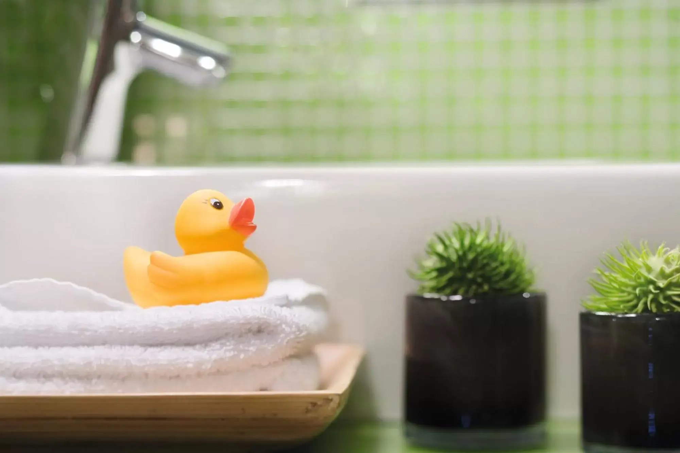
need distance the black plant pot at pixel [475, 371] to the green spiky plant at pixel [472, 263]
Measure in cm. Answer in a sentence.
The black plant pot at pixel [475, 371] and the green spiky plant at pixel [472, 263] sit about 6.5 cm from each other.
need distance the spot at pixel [91, 61] to the yellow rubber duck at pixel [202, 256]
Measure in cm. Answer in a sentence.
The spot at pixel [91, 61] and the yellow rubber duck at pixel [202, 256] sit about 30.7 cm from each other.
need distance the spot at pixel [160, 343] to the spot at pixel [139, 196]
Measure in cm. Answer in a sentence.
The spot at pixel [160, 343] and the spot at pixel [139, 196] sit about 18.9 cm from each other.
What's the z-distance of the black plant pot at pixel [475, 371] from the camera (cm)? Answer in a sentence.
From where the picture was taken, the black plant pot at pixel [475, 371] is about 66.7 cm away.
Tell me the distance from the viewpoint to the yellow rubber duck at pixel [202, 256]. Measure in cm. Answer in a sentence.
In this image, the depth of the yellow rubber duck at pixel [202, 256] is roughly 66.0 cm.
is the spot at pixel [139, 196] further away than 50 cm from cam
Yes or no?
Yes.
Which is nearer to the camera, would you say: the spot at pixel [91, 61] or the spot at pixel [226, 352]? Answer in a sentence.
Between the spot at pixel [91, 61] and the spot at pixel [226, 352], the one that comes first in depth is the spot at pixel [226, 352].
The spot at pixel [160, 343] — depth (cm)? Answer in a sentence.
From the viewpoint of this photo, the spot at pixel [160, 343] is 62.3 cm away.
